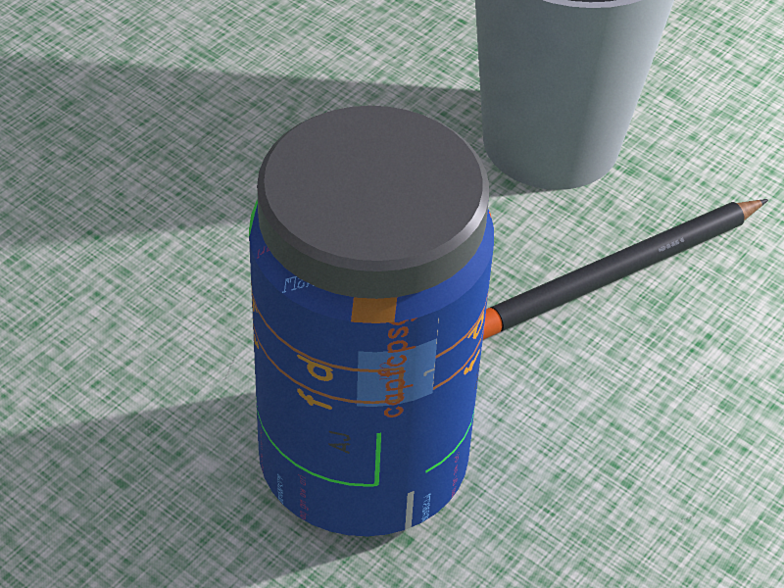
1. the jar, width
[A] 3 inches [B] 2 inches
[A] 3 inches
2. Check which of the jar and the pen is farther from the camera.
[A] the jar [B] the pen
[B] the pen
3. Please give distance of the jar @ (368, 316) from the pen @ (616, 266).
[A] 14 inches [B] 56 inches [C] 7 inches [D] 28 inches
[C] 7 inches
